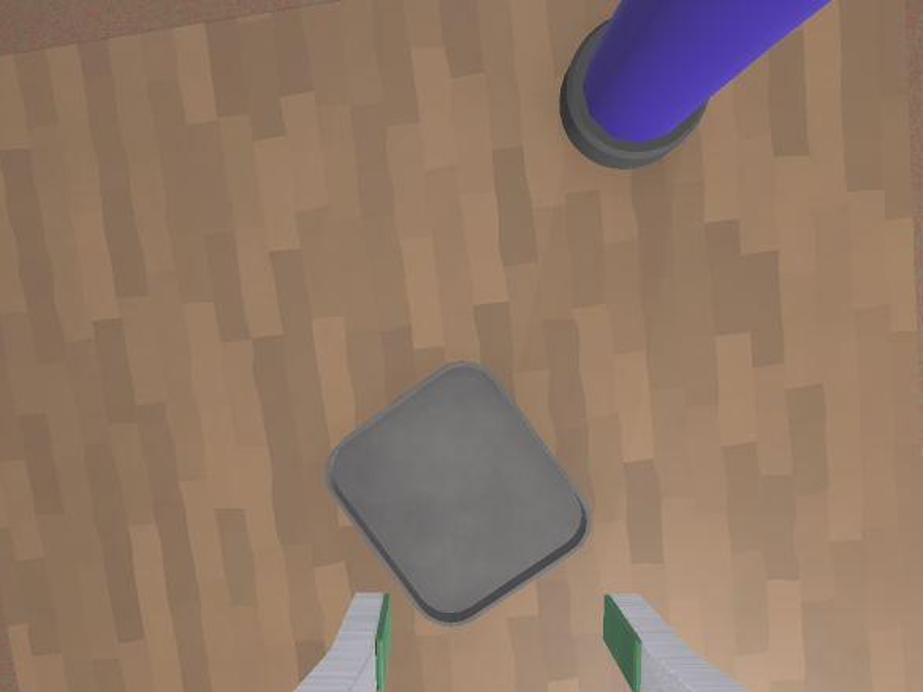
(1) lateral offset of the tray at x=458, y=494 from the gripper fingers, in m? Digits only. Use signs: + is right.
Solution: -0.002
(2) lateral offset of the spot at x=173, y=154 from the gripper fingers, in m? Digits only. Use signs: + is right.
Solution: -0.204
(3) lateral offset of the spot at x=820, y=414 from the gripper fingers, in m? Digits only. Positive means right.
Solution: 0.249
(4) lateral offset of the spot at x=106, y=640 from the gripper fingers, in m? Digits only. Use signs: + is right.
Solution: -0.273
(5) Tell me the along-axis distance from the gripper's tips to the tray. I need it in m. Digits only.
Solution: 0.184
(6) up/down in my cam frame to face the spot at x=173, y=154
Solution: up
